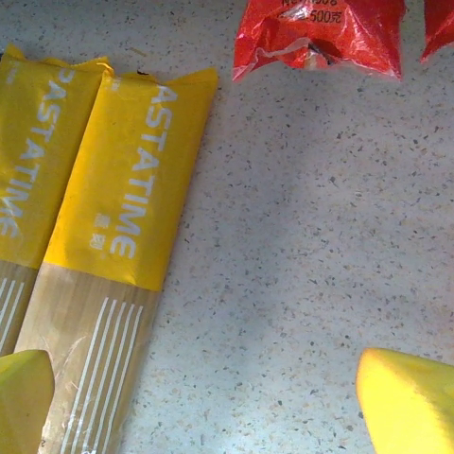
- Work out where to send the fingers, relative to themselves, to reach the red bag at [305, 33].
- Right: 48 mm, then up: 79 mm, then forward: 127 mm.
- What's the approach distance from the fingertips to the yellow pack at [117, 221]?
- 140 mm.
- Test item: indicate whether the yellow pack at [117, 221] is located left or right of the gripper.
- Left.
